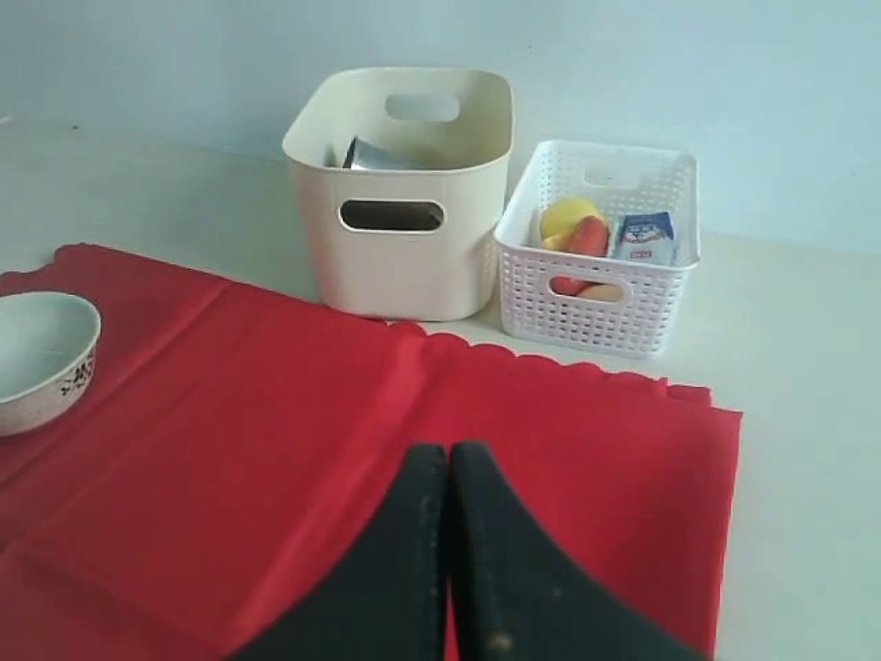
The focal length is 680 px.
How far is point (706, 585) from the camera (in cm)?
36.4
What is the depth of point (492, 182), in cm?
49.7
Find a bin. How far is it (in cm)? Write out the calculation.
Pixel: (401, 234)
Edge pixels: (296, 194), (504, 194)
Size in pixels = 504 - 296 = 208 px
Actual size ≈ 15.7 cm
Distance = focal length · actual size / size in pixels = 680 · 15.7 / 208 = 51.3 cm
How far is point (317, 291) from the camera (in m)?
0.590
